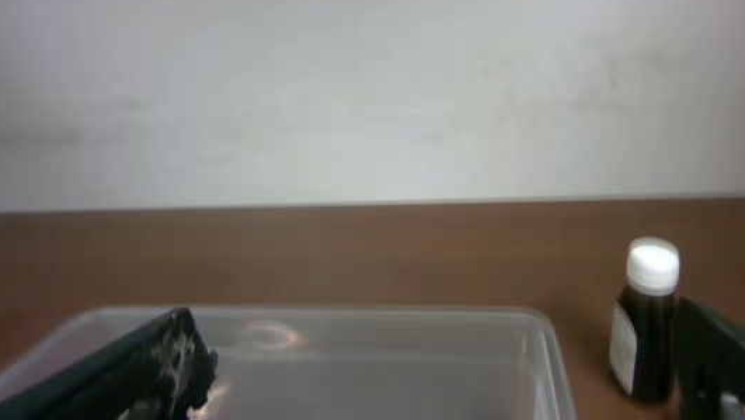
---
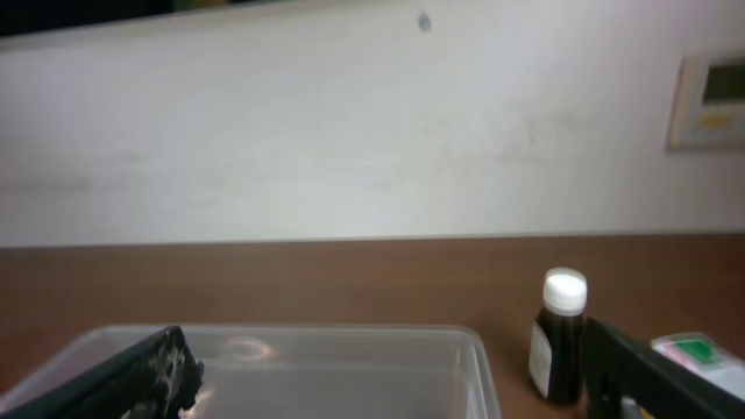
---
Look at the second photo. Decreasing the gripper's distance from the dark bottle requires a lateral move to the right.
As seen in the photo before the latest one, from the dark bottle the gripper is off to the left.
